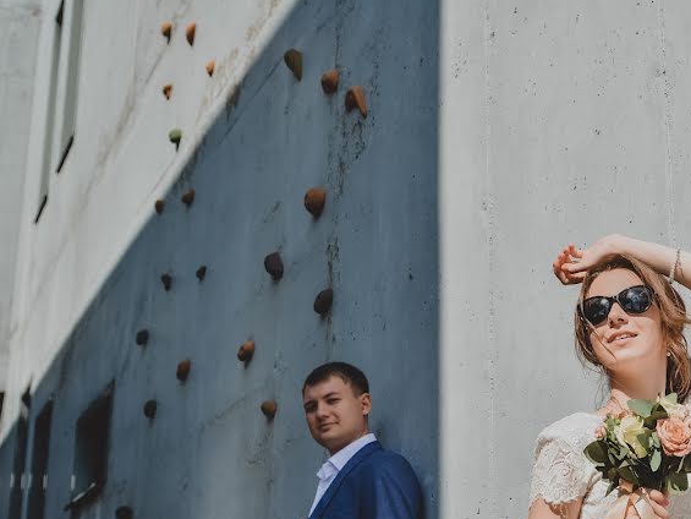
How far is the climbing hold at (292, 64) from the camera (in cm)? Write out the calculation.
Edge pixels: (295, 48), (296, 80)
Real size ≈ 16.2 cm
Size in the image = √((296 − 295)² + (80 − 48)²) = 32 px
Focal length ≈ 1230 px
Distance from the camera = focal length × real size / size in the image = 1230 × 16.2 / 32 = 622.7 cm
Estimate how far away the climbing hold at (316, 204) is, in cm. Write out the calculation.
Edge pixels: (315, 186), (315, 219)
Real size ≈ 15.0 cm
Size in the image = 219 − 186 = 33 px
Distance from the camera = focal length × real size / size in the image = 1230 × 15.0 / 33 = 559.1 cm
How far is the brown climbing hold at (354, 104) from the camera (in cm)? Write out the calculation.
Edge pixels: (360, 86), (360, 117)
Real size ≈ 13.8 cm
Size in the image = 117 − 86 = 31 px
Distance from the camera = focal length × real size / size in the image = 1230 × 13.8 / 31 = 547.5 cm
